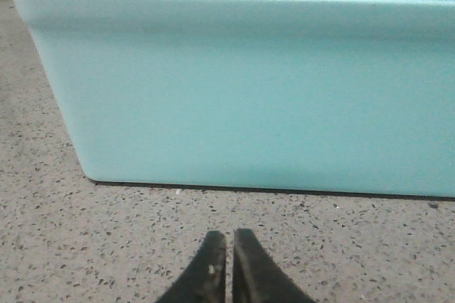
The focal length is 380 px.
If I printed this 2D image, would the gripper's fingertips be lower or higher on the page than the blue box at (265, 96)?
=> In the 2D image, the gripper's fingertips appear lower than the blue box at (265, 96).
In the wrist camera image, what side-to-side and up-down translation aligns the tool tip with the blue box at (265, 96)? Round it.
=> Move the gripper 2 cm to the right and 4 cm up.
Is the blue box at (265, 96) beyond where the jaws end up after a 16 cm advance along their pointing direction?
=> no
